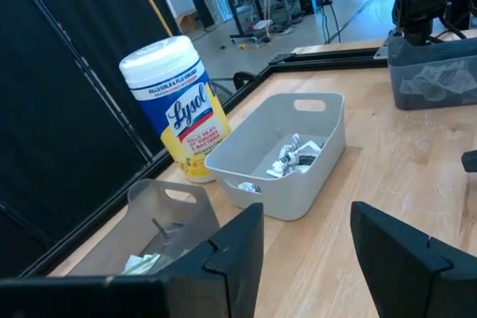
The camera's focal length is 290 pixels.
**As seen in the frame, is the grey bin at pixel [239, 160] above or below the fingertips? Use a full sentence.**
The grey bin at pixel [239, 160] appears above the fingertips in the frame.

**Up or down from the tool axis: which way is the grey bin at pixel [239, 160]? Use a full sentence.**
In the end effector's frame, pointing straight at the grey bin at pixel [239, 160] requires the gripper to move down.

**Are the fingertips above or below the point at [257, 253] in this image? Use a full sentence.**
In the image, the fingertips are above the point at [257, 253].

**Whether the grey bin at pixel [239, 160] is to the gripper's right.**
no

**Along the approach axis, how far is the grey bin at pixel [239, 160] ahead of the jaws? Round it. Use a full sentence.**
In the pointing direction, the distance still to close between the jaws and the grey bin at pixel [239, 160] is 12 in.

